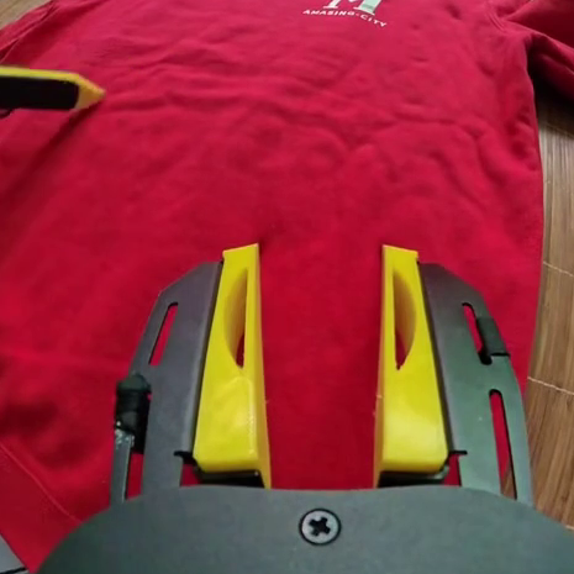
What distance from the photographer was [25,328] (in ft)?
0.517

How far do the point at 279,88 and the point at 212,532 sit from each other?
23.4cm

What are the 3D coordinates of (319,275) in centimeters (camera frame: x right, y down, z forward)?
(1.4, -0.5, 15.3)

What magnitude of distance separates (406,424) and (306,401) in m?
0.071

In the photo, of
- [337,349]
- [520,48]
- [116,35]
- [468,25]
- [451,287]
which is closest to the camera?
[451,287]

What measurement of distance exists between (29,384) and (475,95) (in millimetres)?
311

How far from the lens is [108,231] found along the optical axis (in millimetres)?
176

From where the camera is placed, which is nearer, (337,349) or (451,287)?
(451,287)

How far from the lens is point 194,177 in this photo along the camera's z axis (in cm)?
18.3

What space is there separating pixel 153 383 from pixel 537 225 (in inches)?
6.92

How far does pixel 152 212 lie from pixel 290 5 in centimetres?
25.0

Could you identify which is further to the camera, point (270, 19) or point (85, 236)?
point (270, 19)

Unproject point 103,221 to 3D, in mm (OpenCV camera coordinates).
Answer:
(-104, -35, 180)

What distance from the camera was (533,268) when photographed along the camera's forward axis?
0.133 metres

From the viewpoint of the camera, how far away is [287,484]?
0.396ft

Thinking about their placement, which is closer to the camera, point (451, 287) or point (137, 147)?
point (451, 287)

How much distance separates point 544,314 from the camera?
0.138 metres

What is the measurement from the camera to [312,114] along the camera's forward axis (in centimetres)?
19.4

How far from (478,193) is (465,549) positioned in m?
0.165

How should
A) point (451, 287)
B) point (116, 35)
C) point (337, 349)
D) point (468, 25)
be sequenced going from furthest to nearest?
point (116, 35), point (468, 25), point (337, 349), point (451, 287)

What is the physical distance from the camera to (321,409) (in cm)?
13.0

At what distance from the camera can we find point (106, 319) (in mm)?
155

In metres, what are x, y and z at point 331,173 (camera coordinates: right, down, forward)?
(0.022, -0.059, 0.174)
